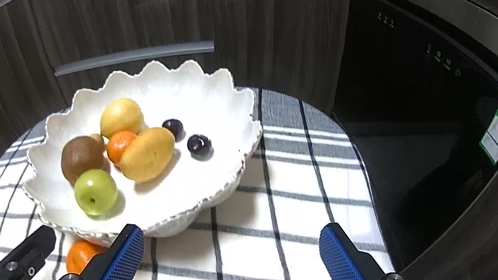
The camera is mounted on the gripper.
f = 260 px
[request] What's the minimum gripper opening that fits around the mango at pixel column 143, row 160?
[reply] Around 46 millimetres.
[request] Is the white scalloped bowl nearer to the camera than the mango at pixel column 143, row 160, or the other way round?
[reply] The mango.
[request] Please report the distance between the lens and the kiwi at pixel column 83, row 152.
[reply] Around 265 millimetres.
